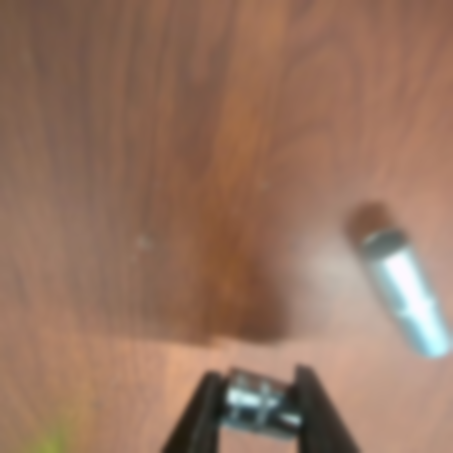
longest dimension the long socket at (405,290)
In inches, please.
2.0
